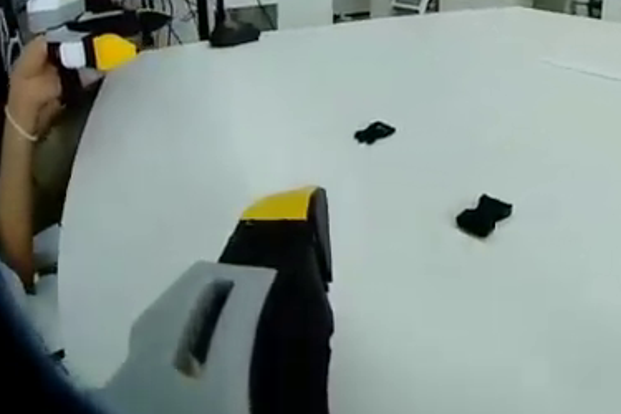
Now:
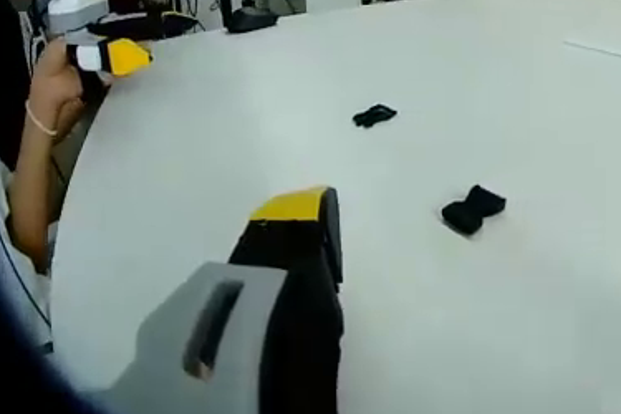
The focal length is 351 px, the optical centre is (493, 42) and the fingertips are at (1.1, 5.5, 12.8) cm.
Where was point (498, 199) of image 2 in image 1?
[504, 206]
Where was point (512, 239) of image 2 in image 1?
[520, 244]
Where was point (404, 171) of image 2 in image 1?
[411, 183]
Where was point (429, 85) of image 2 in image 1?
[420, 102]
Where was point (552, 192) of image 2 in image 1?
[550, 201]
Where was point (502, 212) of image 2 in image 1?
[509, 218]
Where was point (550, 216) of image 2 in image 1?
[554, 223]
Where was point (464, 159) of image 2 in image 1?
[466, 171]
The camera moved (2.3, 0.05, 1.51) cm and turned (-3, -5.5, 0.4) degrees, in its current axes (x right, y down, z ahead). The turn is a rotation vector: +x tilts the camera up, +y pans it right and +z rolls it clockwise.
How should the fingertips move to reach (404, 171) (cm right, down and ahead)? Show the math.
Match in image 1: (411, 183)
Lens distortion: noticeable, but triangulation still works here
Without the rotation = (411, 183) rotated by (3, 5.5, -0.4) degrees = (448, 160)
Parallax in x = 448 - 404 = 44 px
Pixels from centre = 448 - 493 = -45 px
Depth = (focal length * move right - pixels from centre * move ahead) / parallax = (351 * 2.3 - (-45) * 1.51) / 44 = (807.3 - (-67.95)) / 44 = 875.25 / 44 = 19.9 cm
Right of the camera: about -5.4 cm
Down from the camera: about 7.9 cm
From the fingertips = (right, down, depth) - fingertips = (-5.4, 7.9, 19.9) - (1.1, 5.5, 12.8) = (-6.5, 2.4, 7.1) cm
Between the fingers? no
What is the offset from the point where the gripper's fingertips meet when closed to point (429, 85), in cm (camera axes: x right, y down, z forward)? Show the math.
Match in image 1: (420, 102)
Lens distortion: small
Without the rotation = (420, 102) rotated by (3, 5.5, -0.4) degrees = (455, 83)
Parallax in x = 455 - 429 = 26 px
Pixels from centre = 455 - 493 = -38 px
Depth = (focal length * move right - pixels from centre * move ahead) / parallax = (351 * 2.3 - (-38) * 1.51) / 26 = (807.3 - (-57.38)) / 26 = 864.68 / 26 = 33.3 cm
Right of the camera = (x - centre x) * depth / focal length = (429 - 493) * 33.3 / 351 = -6.1 cm
Down from the camera = (y - centre y) * depth / focal length = (85 - 42) * 33.3 / 351 = 4.1 cm
From the fingertips = (right, down, depth) - fingertips = (-6.1, 4.1, 33.3) - (1.1, 5.5, 12.8) = (-7.2, -1.4, 20.5) cm
Between the fingers? no
